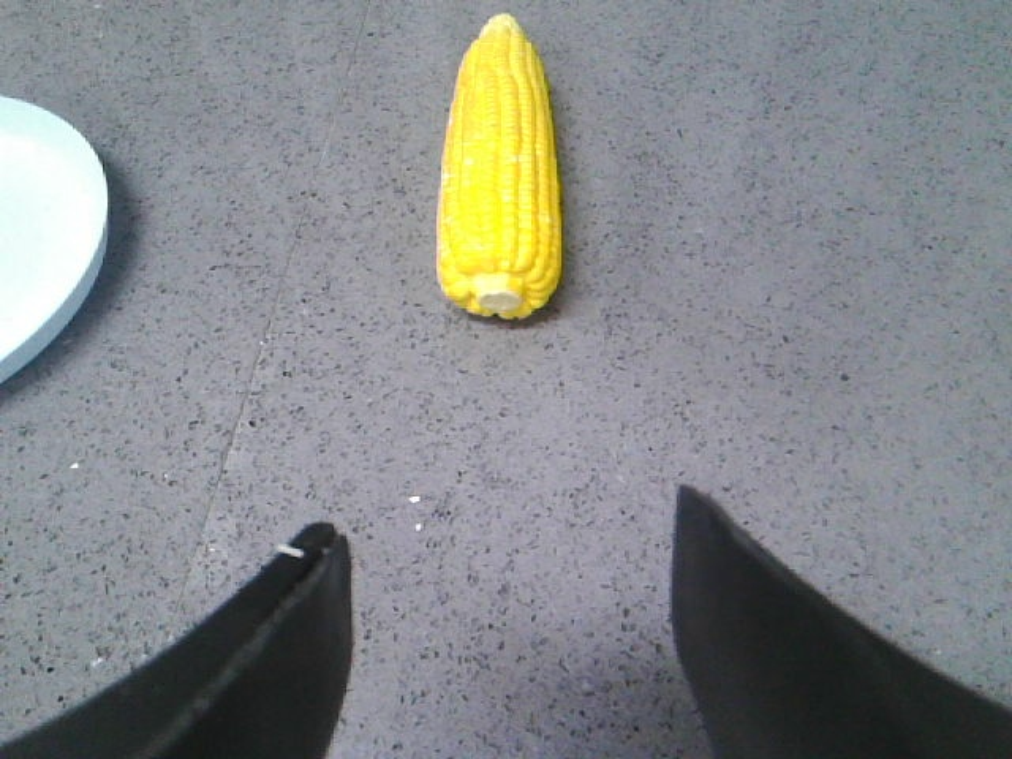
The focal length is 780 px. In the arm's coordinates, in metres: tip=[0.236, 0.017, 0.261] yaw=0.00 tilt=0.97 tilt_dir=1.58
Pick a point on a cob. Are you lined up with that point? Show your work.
Cob: at (500, 214)
Where the gripper would land if lowered vertically: (534, 750)
Offset right in the image ≈ -0.006 m
Offset up in the image ≈ 0.181 m
Image right, in the arm's axes = (cos(yaw), sin(yaw)) = (cos(0.00), sin(0.00)) = (1.000, 0.000)
Image up, in the arm's axes = (-sin(yaw), cos(yaw)) = (0.000, 1.000)
Move = offset right · image right + offset up · image up = -0.006 · (1.000, 0.000) + 0.181 · (0.000, 1.000) = (-0.006, 0.181) m
New position = tip + move = (0.236, 0.017) + (-0.006, 0.181) = (0.230, 0.198) m
Distance to move = √((-0.006)² + 0.181²) = 0.181 m
Lined up (within 0.02 m)? 0.181 ≥ 0.02, so no
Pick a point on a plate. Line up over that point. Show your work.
Plate: at (54, 193)
Where the gripper would land if lowered vertically: (534, 750)
Offset right in the image ≈ -0.211 m
Offset up in the image ≈ 0.231 m
Image right, in the arm's axes = (cos(yaw), sin(yaw)) = (cos(0.00), sin(0.00)) = (1.000, 0.000)
Image up, in the arm's axes = (-sin(yaw), cos(yaw)) = (0.000, 1.000)
Move = offset right · image right + offset up · image up = -0.211 · (1.000, 0.000) + 0.231 · (0.000, 1.000) = (-0.211, 0.231) m
New position = tip + move = (0.236, 0.017) + (-0.211, 0.231) = (0.025, 0.248) m
Distance to move = √((-0.211)² + 0.231²) = 0.313 m
Lined up already (within 0.02 m)? 0.313 ≥ 0.02, so no
